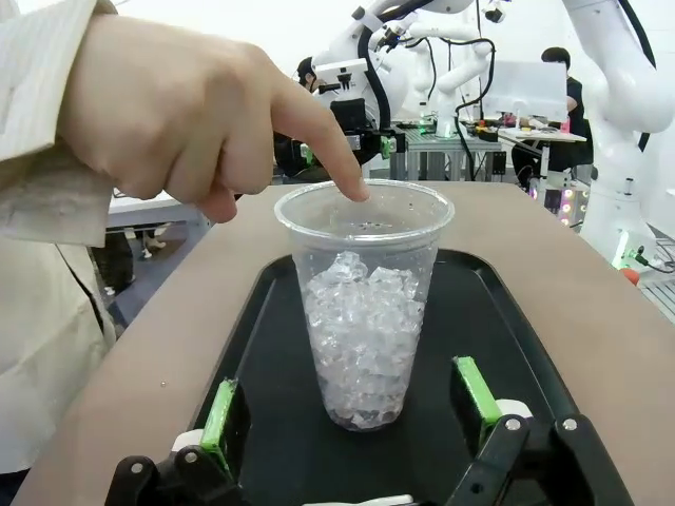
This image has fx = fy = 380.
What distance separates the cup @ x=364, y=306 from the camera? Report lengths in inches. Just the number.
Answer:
7.3
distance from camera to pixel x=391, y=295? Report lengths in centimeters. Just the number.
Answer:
18.4
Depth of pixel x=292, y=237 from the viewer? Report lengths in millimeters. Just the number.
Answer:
178
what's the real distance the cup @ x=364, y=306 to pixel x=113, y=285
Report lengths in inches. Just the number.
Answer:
96.8
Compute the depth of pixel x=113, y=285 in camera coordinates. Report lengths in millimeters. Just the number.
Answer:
2129
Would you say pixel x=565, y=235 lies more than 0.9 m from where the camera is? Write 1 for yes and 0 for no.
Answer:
0
